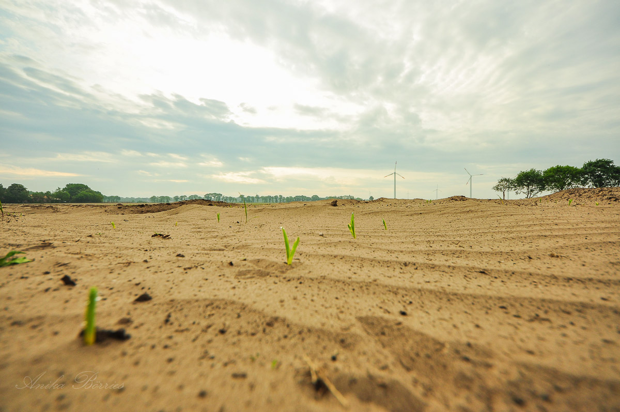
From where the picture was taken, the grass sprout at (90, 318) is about 195 mm away.
